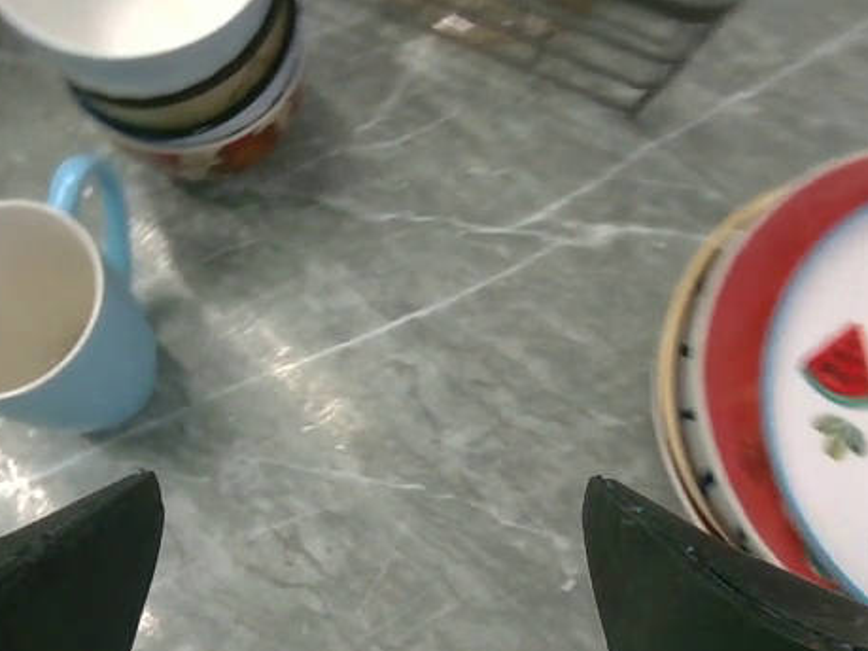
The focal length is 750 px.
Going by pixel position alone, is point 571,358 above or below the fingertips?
Point 571,358 appears above the fingertips in the frame.
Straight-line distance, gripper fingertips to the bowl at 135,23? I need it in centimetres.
About 26.3 centimetres from the bowl at 135,23.
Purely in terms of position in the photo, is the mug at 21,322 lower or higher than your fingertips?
The mug at 21,322 is higher in the photo.
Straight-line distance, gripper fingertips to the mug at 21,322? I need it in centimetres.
About 26.2 centimetres from the mug at 21,322.
